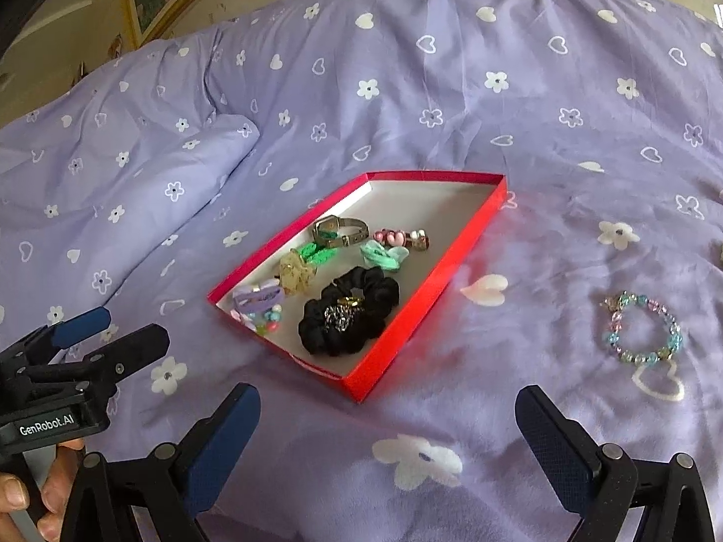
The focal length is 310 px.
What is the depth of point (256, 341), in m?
0.24
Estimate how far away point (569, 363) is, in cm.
15.4
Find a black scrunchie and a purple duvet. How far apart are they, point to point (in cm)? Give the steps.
Black scrunchie: pixel (319, 336), depth ≈ 20.8 cm
Purple duvet: pixel (618, 111), depth ≈ 32.7 cm
Difference across the image ≈ 54.8 cm
Depth difference = 32.7 − 20.8 = 11.9 cm
Total distance = √(difference across the image² + depth difference²) = √(54.8² + 11.9²) = 56.1 cm
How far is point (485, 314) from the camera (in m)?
0.20
